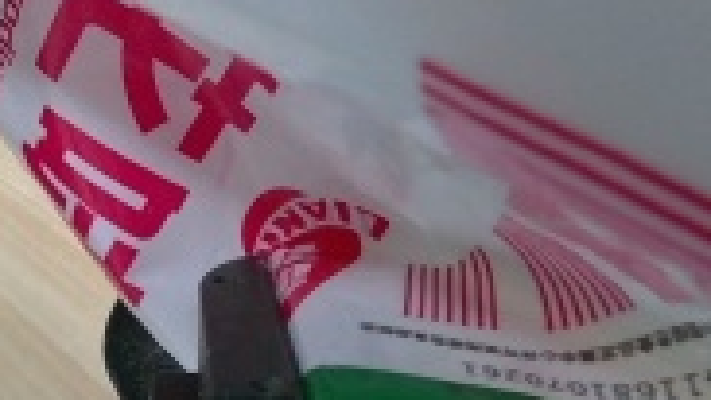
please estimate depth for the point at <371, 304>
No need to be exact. 10 cm
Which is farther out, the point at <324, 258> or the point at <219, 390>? the point at <324, 258>
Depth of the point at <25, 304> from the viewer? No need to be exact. 25 cm
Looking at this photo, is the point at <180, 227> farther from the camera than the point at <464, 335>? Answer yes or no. yes
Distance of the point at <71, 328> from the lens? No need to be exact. 24 cm
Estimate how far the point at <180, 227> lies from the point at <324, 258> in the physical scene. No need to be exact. 4 cm
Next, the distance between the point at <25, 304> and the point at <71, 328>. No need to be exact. 2 cm
